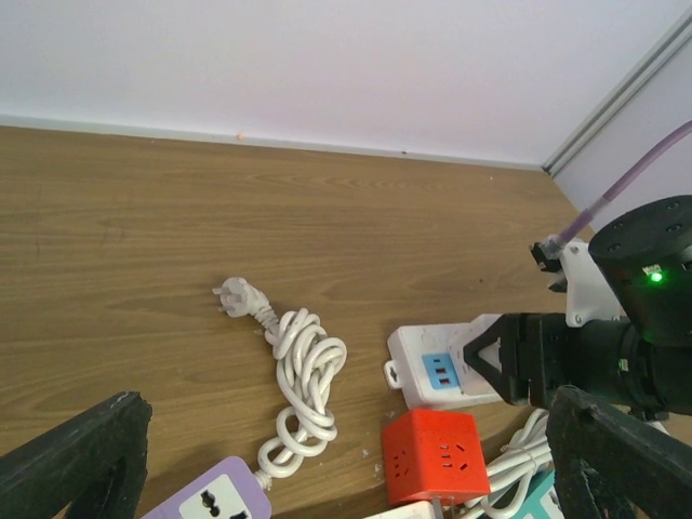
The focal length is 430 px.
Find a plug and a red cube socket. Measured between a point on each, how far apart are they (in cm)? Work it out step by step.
Plug: pixel (227, 492), depth ≈ 27.0 cm
Red cube socket: pixel (430, 448), depth ≈ 31.2 cm
Gap across the image ≈ 13.9 cm
Depth gap = 31.2 - 27.0 = 4.2 cm
Distance = sqrt(gap across the image^2 + depth gap^2) = sqrt(13.9^2 + 4.2^2) = 14.5 cm
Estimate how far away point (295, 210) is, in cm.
49.3
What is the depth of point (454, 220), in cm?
60.4
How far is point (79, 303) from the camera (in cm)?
33.6
